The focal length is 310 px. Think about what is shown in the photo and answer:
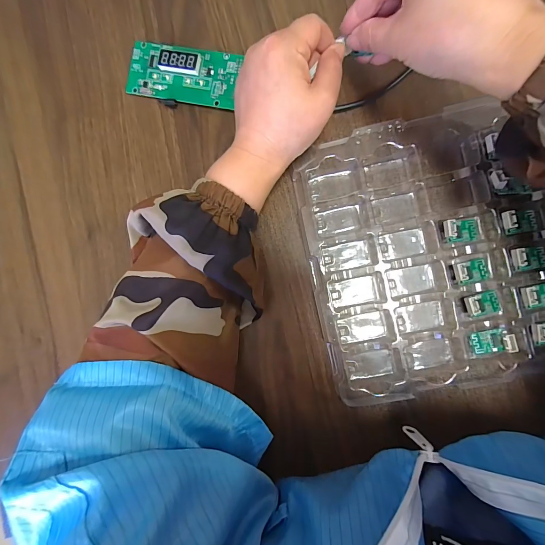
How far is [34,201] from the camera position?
281 mm

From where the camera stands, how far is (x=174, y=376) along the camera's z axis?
0.655 ft

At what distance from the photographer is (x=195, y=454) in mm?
182

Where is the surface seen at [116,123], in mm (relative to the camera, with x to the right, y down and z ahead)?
(-141, -135, 278)

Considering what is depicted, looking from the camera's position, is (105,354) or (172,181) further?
(172,181)

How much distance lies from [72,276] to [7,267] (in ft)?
0.21

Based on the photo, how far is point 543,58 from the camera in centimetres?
14.5

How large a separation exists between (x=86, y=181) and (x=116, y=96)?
0.267 ft

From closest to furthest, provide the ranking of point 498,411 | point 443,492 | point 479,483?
point 479,483, point 443,492, point 498,411

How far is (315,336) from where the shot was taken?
257mm

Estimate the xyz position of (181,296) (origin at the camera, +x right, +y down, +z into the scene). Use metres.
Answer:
(-0.059, 0.015, 0.200)

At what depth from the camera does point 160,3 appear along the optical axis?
277mm

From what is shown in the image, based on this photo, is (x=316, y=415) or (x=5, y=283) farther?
(x=5, y=283)

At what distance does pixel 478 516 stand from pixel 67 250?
14.17 inches

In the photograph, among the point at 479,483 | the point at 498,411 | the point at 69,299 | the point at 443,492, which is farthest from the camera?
the point at 69,299

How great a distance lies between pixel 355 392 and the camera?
237 mm

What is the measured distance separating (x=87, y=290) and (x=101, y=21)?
244 mm

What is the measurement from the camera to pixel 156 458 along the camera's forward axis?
0.17 metres

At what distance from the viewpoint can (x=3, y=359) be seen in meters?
0.28

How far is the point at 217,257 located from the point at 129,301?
0.209ft

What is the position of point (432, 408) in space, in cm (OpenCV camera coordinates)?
(12.8, 10.8, 24.6)

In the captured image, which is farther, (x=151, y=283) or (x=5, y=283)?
(x=5, y=283)

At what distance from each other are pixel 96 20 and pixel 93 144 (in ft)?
0.37
